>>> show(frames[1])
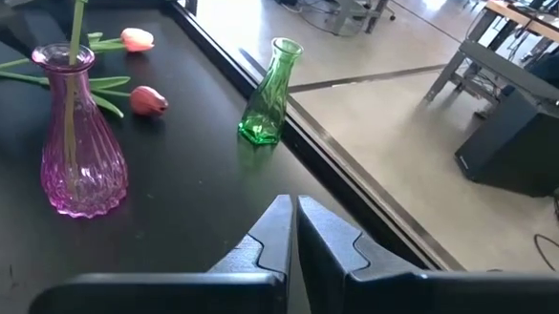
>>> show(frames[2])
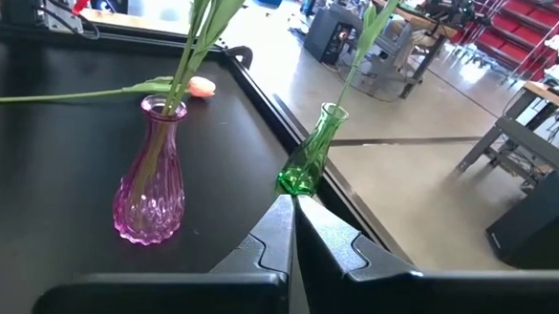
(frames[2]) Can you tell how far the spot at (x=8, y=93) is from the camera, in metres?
About 0.39 m
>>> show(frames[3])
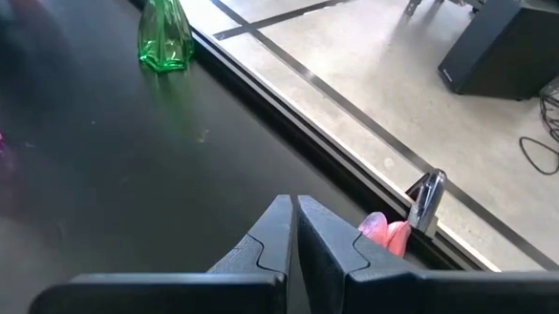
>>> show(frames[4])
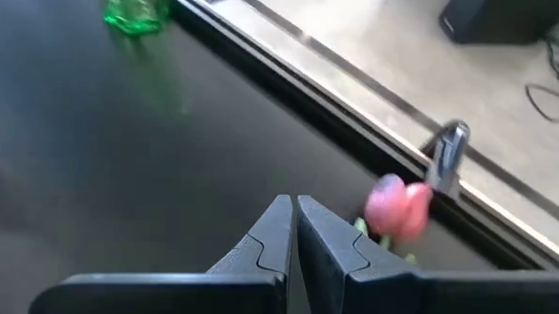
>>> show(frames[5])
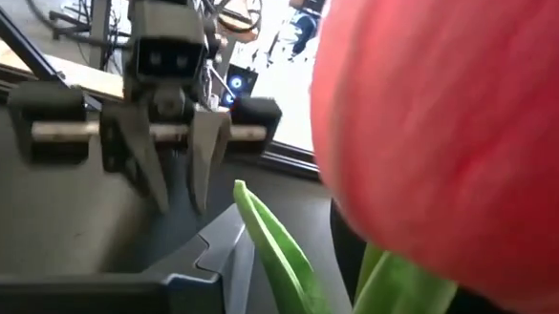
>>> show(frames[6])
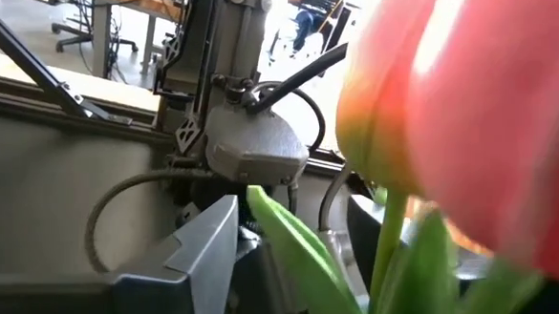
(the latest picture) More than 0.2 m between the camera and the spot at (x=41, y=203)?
Yes
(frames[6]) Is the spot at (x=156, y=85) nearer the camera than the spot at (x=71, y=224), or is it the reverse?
The spot at (x=71, y=224)
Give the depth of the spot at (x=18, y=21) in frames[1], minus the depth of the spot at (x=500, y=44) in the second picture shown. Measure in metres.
-5.29 m
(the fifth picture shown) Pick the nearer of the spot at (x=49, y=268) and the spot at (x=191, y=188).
The spot at (x=191, y=188)
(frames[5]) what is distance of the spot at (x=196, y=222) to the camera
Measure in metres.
About 0.40 m
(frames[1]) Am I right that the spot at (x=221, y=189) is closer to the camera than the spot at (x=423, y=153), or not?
Yes
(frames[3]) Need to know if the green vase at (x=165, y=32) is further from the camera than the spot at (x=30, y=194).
Yes
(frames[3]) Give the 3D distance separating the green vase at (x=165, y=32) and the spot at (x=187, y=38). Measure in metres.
About 0.03 m
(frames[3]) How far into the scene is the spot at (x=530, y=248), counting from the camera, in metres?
About 1.37 m
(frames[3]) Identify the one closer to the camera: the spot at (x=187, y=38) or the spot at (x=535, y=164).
The spot at (x=187, y=38)
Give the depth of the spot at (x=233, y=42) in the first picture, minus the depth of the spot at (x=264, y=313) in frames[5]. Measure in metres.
2.08 m
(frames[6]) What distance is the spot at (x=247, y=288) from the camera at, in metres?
About 0.17 m
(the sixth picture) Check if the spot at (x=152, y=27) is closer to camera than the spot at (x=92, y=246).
No
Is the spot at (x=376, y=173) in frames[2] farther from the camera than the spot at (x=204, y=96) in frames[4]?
Yes
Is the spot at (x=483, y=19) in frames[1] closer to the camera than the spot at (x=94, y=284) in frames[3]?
No
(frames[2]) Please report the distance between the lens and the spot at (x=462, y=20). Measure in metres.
About 3.16 m
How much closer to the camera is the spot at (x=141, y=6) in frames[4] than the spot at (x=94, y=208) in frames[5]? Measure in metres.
0.06 m
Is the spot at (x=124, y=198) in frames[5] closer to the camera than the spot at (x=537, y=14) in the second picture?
Yes
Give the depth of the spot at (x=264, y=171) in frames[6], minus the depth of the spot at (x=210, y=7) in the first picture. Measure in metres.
-2.59 m
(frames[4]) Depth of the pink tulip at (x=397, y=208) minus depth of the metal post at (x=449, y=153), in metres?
About -0.04 m
